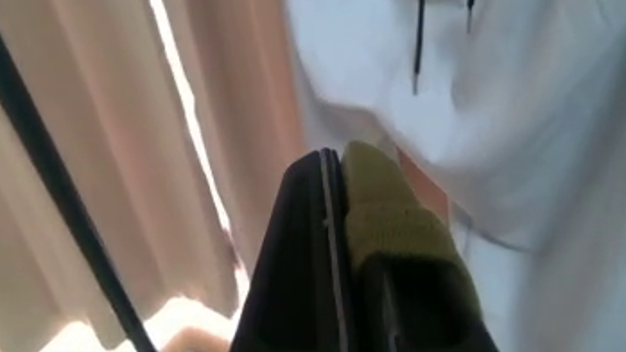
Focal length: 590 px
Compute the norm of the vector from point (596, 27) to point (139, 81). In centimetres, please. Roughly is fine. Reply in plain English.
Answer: 55 centimeters or so.
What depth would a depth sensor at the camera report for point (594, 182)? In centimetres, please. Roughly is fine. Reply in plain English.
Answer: Approximately 44 centimeters.
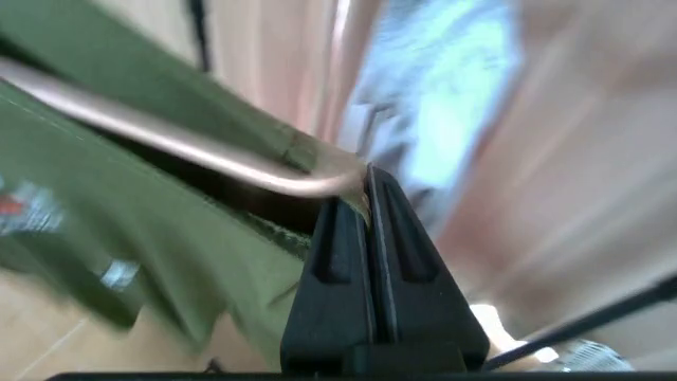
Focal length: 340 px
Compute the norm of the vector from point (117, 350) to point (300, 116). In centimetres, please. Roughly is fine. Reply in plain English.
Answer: 78 centimeters or so.
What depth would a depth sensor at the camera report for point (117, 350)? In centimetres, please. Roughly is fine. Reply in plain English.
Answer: Approximately 88 centimeters.
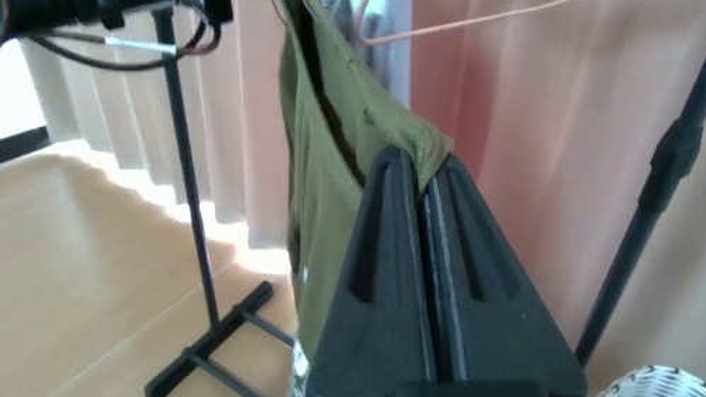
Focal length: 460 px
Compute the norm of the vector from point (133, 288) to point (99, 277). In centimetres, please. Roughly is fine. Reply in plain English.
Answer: 11 centimeters or so.
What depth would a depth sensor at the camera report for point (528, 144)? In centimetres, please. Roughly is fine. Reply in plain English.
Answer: Approximately 71 centimeters.
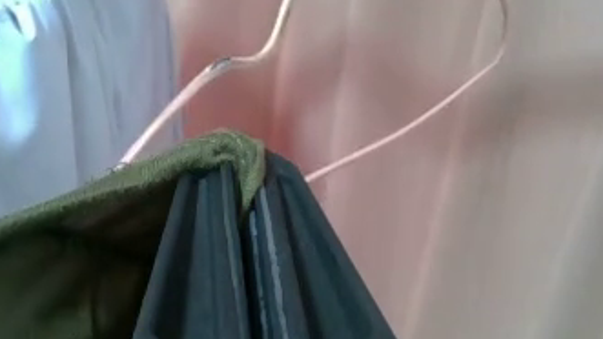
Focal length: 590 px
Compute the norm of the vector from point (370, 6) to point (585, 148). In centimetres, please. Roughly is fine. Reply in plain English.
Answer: 22 centimeters or so.
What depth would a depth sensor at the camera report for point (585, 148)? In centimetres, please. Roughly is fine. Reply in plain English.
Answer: Approximately 55 centimeters.
